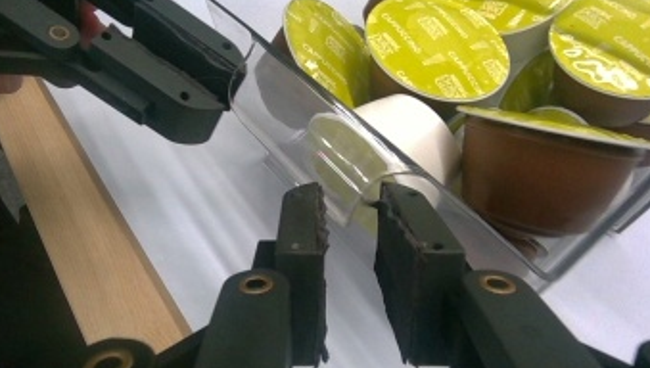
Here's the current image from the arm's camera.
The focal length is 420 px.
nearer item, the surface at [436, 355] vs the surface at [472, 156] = surface at [436, 355]
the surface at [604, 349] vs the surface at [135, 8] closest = surface at [135, 8]
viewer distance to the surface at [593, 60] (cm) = 15
